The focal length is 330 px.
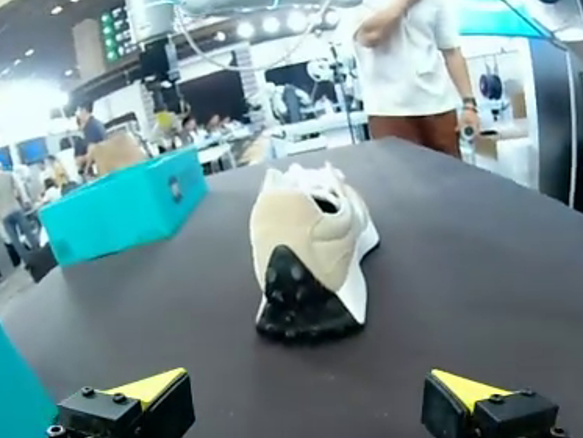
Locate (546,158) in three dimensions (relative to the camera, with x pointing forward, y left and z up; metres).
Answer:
(1.582, -1.560, 0.419)

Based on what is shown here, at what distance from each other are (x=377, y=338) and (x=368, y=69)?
3.906 feet

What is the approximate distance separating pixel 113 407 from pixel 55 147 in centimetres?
714.3

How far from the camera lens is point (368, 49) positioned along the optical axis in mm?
1136

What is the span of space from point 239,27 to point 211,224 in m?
6.792

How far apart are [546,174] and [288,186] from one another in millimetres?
2126

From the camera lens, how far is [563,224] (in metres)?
0.325

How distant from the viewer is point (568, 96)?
1.297 metres

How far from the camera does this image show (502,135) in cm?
183.7

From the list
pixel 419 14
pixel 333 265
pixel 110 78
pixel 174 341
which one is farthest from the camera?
pixel 110 78

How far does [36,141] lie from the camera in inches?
194.28

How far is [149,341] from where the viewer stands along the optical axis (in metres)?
0.296

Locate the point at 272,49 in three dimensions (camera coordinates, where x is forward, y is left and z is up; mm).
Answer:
(6057, 411, 3433)

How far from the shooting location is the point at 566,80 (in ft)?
4.150

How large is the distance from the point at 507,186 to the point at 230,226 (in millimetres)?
497

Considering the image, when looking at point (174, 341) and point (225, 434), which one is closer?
point (225, 434)

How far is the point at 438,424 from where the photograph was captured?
8.1 cm

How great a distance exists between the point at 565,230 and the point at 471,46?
4.047 m

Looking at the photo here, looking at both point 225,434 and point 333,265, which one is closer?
point 225,434

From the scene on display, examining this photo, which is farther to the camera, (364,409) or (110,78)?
(110,78)

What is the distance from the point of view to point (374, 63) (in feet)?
3.786

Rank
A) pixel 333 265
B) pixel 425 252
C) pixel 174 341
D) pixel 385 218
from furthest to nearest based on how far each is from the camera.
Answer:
pixel 385 218 > pixel 425 252 > pixel 174 341 > pixel 333 265

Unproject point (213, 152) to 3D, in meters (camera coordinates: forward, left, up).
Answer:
(2.482, 0.604, 0.519)
